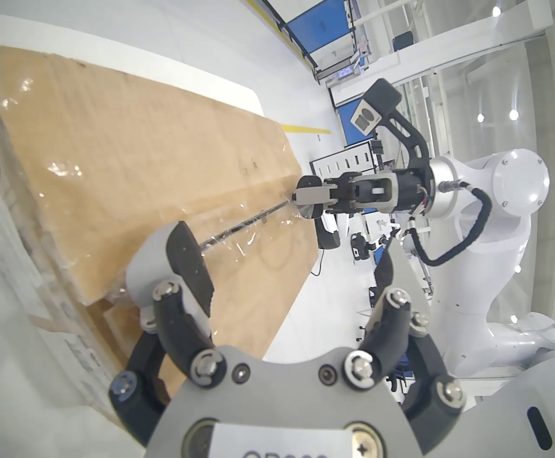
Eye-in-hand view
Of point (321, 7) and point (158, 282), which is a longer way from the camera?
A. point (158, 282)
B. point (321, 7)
B. point (321, 7)
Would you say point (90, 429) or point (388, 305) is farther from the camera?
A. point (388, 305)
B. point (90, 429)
B. point (90, 429)
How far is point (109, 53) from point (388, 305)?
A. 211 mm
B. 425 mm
B. 425 mm
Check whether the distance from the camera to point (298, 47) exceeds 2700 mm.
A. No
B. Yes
B. Yes
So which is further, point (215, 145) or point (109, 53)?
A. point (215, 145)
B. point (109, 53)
B. point (109, 53)
